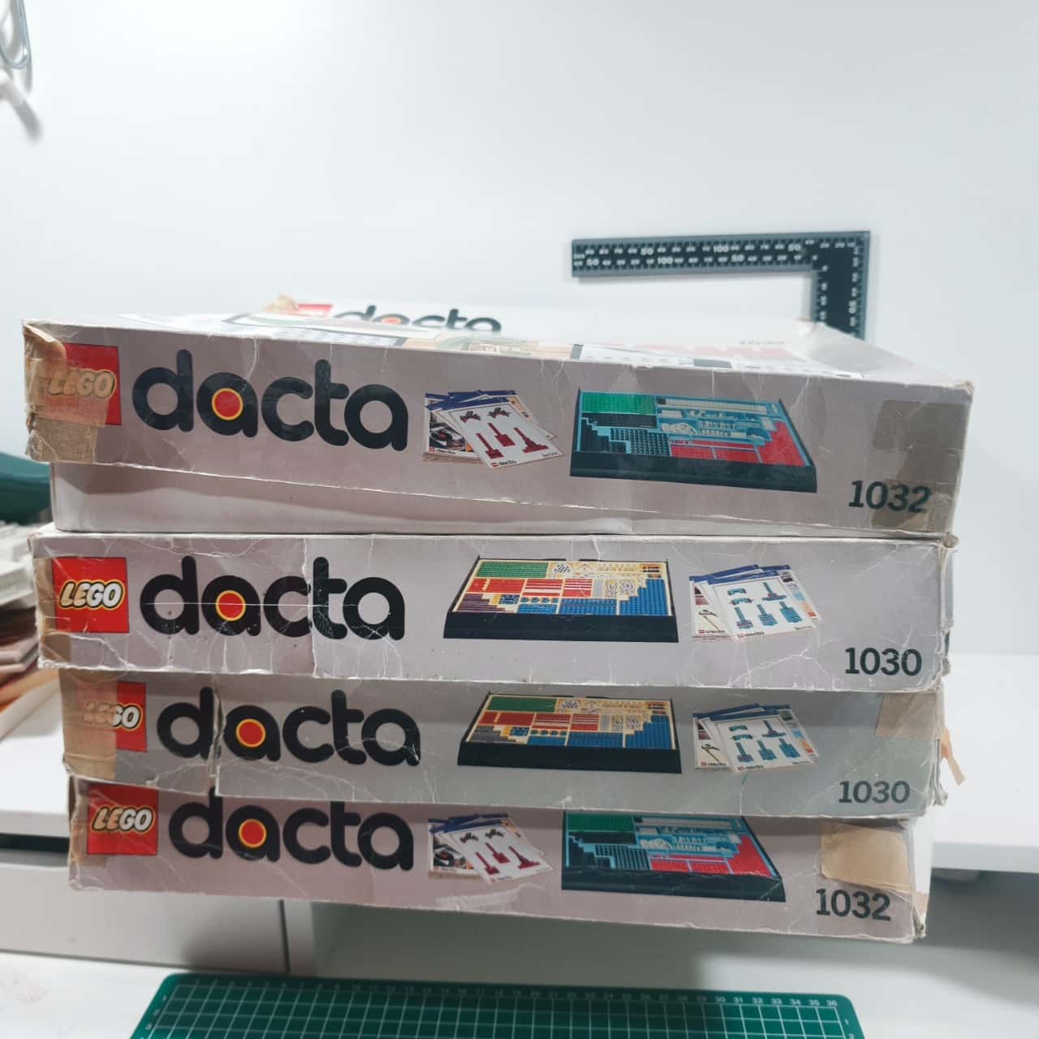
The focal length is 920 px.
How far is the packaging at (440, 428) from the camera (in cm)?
50.5
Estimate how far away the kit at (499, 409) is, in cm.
50.5
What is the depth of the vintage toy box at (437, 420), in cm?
50.5
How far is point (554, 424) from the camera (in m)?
0.464
